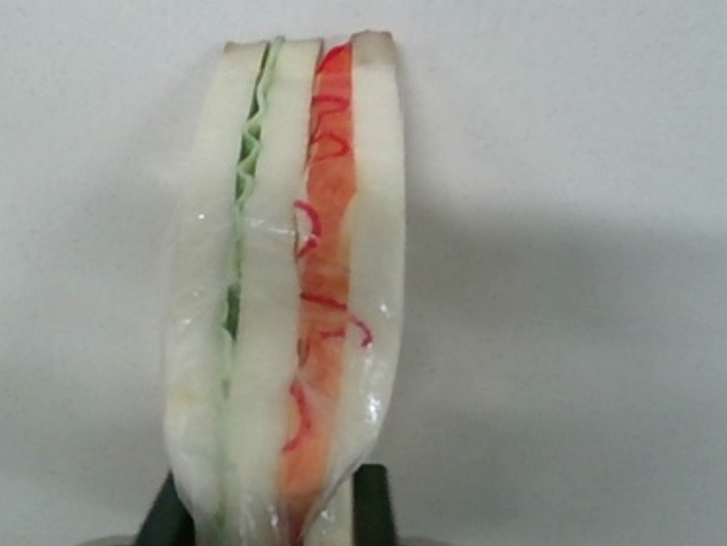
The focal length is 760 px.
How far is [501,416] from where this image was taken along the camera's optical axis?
9.16 inches

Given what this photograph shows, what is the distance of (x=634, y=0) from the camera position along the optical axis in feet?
0.666

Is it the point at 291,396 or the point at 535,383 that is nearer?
the point at 291,396

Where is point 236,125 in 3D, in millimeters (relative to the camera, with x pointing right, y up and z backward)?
(-31, 35, -181)

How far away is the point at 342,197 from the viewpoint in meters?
0.165

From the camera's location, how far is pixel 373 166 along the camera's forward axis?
170 mm

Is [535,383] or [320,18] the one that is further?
[535,383]

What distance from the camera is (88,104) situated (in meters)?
0.208

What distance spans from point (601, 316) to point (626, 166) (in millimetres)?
44

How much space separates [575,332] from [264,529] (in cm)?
12.8

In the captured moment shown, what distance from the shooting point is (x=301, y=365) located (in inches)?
5.67

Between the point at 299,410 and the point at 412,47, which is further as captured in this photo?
the point at 412,47

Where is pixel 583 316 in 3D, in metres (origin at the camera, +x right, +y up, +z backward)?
(0.065, -0.013, -0.225)

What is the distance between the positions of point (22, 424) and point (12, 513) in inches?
1.27

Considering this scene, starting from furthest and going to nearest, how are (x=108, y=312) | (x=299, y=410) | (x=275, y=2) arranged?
(x=108, y=312) → (x=275, y=2) → (x=299, y=410)

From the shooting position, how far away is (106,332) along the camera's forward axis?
0.225m

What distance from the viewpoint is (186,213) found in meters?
0.166

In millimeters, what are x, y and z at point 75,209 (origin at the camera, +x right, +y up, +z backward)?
(-83, 18, -215)

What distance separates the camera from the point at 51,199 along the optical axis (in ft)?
0.703

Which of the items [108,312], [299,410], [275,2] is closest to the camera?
[299,410]

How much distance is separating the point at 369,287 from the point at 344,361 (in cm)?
1.7

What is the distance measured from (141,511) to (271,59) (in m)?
0.147

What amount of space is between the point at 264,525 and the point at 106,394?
117 millimetres
